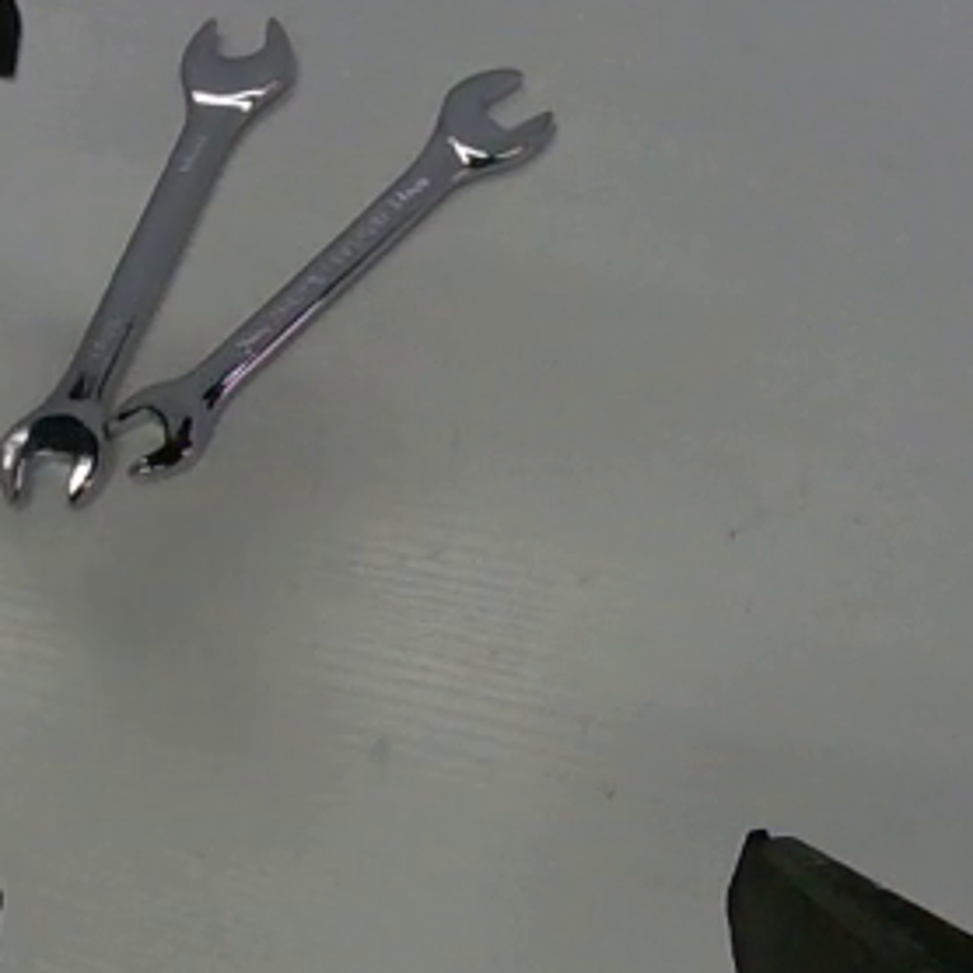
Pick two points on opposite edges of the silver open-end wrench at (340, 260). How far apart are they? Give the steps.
Actual size ≈ 12.1 cm
Edges: (157, 426), (494, 121)
Size in pixels = √((494 − 157)² + (426 − 121)²) = 455 px
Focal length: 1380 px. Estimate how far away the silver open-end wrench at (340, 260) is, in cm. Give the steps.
Distance = focal length × actual size ÷ size in pixels = 1380 × 12.1 ÷ 455 = 36.7 cm
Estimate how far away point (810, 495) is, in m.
0.32
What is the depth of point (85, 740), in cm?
33.0
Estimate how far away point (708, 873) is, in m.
0.30
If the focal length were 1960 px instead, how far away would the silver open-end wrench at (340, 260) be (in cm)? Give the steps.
Distance = focal length × actual size ÷ size in pixels = 1960 × 12.1 ÷ 455 = 52.1 cm
